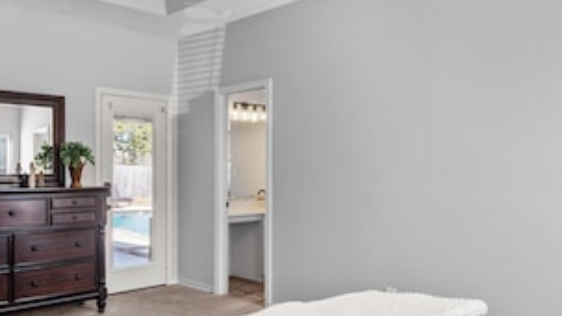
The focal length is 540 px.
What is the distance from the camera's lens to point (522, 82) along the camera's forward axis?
364cm

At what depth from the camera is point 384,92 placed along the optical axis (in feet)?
14.0

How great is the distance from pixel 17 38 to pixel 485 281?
4049 mm

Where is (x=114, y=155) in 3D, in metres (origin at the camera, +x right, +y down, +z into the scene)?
(-1.66, -0.03, 5.18)

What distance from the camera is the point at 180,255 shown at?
221 inches

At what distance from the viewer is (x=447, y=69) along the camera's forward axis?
13.0ft

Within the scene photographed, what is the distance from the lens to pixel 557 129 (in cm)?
351

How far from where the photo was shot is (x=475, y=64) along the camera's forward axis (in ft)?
12.6

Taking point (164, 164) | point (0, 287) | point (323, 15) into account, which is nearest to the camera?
point (0, 287)

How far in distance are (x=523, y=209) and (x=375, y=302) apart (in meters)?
1.85

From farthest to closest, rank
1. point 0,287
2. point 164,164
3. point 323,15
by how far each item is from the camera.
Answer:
point 164,164 > point 323,15 > point 0,287

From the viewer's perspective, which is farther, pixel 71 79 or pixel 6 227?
pixel 71 79

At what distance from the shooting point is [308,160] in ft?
15.3

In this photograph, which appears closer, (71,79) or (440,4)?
(440,4)

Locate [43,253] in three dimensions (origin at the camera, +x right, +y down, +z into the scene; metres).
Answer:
(-1.89, 0.76, 4.03)

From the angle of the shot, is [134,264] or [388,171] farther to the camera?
[134,264]

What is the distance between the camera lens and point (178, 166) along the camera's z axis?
5687mm

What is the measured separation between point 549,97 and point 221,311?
2840mm

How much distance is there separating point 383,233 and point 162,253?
95.8 inches

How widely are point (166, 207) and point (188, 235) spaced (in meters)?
0.37

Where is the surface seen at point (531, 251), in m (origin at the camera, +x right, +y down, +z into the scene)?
(1.46, 0.58, 3.55)

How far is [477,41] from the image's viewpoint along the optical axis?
12.5 feet

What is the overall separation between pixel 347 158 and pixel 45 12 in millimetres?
2917
